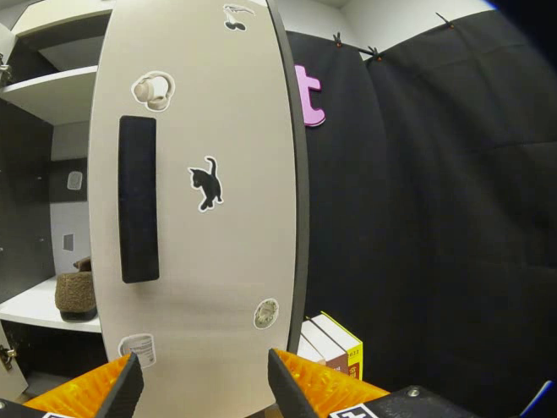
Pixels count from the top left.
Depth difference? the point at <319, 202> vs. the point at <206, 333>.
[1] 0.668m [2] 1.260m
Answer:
1
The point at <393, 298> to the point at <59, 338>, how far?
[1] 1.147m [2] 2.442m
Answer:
1
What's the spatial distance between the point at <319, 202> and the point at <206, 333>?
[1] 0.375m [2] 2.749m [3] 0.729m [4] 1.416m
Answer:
3
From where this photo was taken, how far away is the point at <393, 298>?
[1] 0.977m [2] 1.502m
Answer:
1
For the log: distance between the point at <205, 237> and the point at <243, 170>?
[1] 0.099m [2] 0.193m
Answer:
1
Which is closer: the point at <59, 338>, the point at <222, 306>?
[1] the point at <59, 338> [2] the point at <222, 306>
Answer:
2
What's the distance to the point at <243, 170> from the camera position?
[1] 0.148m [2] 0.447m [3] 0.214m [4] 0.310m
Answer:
4
